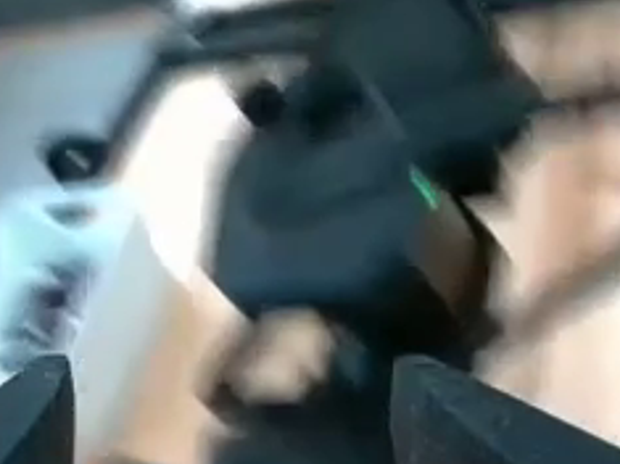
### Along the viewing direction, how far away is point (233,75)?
approximately 81.0 cm

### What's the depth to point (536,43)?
approximately 67.8 cm

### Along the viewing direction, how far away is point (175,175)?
approximately 72.9 cm

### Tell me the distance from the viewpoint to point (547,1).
approximately 70.6 cm

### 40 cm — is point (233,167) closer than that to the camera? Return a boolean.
true

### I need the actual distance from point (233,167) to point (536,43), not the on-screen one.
approximately 48.5 cm

